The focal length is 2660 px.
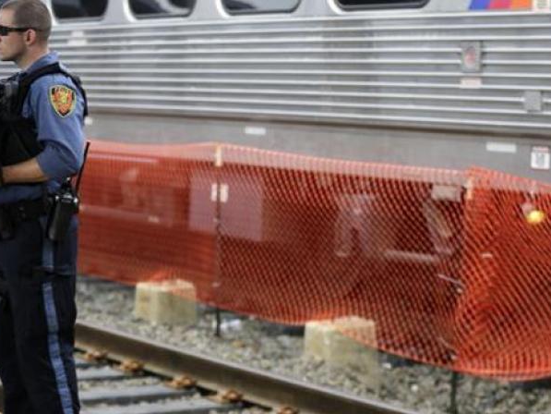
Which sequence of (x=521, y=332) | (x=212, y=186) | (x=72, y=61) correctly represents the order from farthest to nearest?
(x=72, y=61) > (x=212, y=186) > (x=521, y=332)

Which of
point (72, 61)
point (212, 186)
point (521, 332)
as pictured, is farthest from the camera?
point (72, 61)

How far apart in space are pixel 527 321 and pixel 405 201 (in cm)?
204

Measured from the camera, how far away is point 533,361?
14779 millimetres

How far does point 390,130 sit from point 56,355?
307 inches

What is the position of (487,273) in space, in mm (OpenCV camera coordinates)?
(1184, 368, 14861)

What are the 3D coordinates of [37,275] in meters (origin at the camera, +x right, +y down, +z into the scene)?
(-0.82, 0.24, 9.14)

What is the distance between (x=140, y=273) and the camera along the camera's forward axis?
20753mm

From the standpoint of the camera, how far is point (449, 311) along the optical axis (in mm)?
15750

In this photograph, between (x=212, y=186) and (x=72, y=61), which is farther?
(x=72, y=61)

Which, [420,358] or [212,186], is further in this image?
[212,186]

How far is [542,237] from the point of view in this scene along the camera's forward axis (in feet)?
48.6

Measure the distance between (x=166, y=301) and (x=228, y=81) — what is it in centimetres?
167

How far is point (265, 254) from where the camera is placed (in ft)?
60.4

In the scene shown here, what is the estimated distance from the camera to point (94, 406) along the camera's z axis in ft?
45.7

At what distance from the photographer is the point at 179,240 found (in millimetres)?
20242

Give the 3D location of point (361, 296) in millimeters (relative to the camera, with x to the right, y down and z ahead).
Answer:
(555, 576, 17212)

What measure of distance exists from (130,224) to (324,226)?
415cm

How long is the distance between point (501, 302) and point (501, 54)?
1.53m

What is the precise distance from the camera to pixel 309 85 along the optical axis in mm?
17880

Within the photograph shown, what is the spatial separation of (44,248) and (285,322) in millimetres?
8665

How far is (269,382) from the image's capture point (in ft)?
46.8
